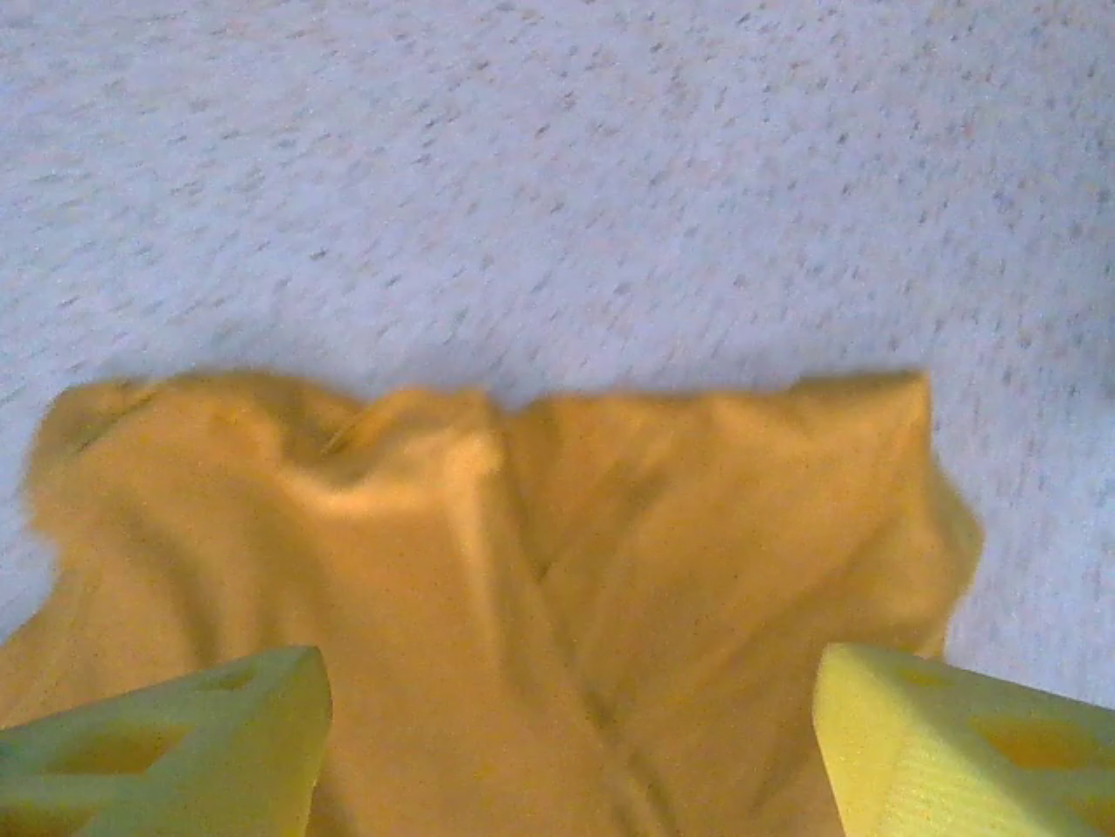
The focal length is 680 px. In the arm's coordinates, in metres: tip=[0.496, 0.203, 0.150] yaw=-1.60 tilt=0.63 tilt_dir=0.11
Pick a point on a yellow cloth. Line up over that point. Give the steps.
Yellow cloth: at (570, 602)
Going straight down, the gripper lands at: (607, 599)
Gap right in the picture ≈ -0.012 m
Gap up in the picture ≈ -0.001 m
Picture right, in the arm's axes = (cos(yaw), sin(yaw)) = (cos(-1.60), sin(-1.60)) = (-0.029, -1.000)
Picture up, in the arm's axes = (-sin(yaw), cos(yaw)) = (1.000, -0.029)
Move = gap right × picture right + gap up × picture up = -0.012 × (-0.029, -1.000) + (-0.001) × (1.000, -0.029) = (-0.001, 0.012) m
New position = tip + move = (0.496, 0.203) + (-0.001, 0.012) = (0.495, 0.215) m
Length of the move = √((-0.001)² + 0.012²) = 0.012 m
Lined up before moving (within 0.02 m)? 0.012 < 0.02, so yes
